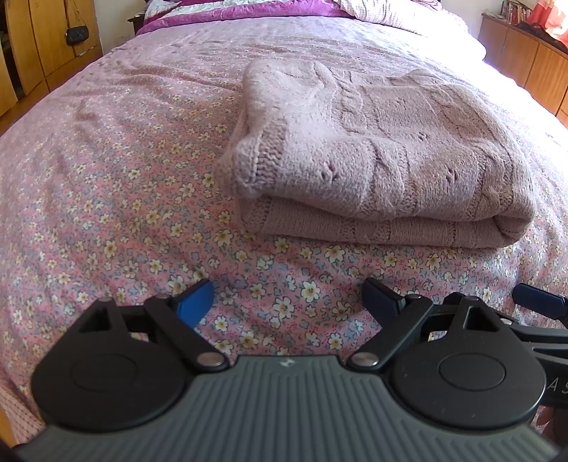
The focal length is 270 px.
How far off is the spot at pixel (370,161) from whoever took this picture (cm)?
I'd say 12.1 centimetres.

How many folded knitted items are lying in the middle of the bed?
Just one

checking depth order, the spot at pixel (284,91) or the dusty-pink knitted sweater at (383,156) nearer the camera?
That would be the dusty-pink knitted sweater at (383,156).

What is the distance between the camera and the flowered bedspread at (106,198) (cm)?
Approximately 17.2 centimetres.

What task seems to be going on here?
A piece of knitted clothing is being folded on a bed.

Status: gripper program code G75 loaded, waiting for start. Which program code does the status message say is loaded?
The loaded program code is G75.

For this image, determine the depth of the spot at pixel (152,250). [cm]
I'd estimate 14.6 centimetres.

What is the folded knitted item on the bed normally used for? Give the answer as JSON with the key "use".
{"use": "wearing to keep warm"}

